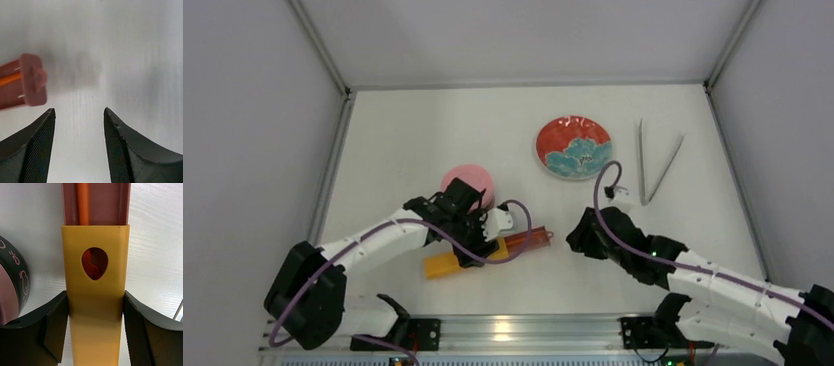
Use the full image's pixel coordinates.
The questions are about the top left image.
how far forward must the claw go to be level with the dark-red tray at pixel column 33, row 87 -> 3.5 centimeters
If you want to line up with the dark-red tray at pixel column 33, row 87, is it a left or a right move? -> Left
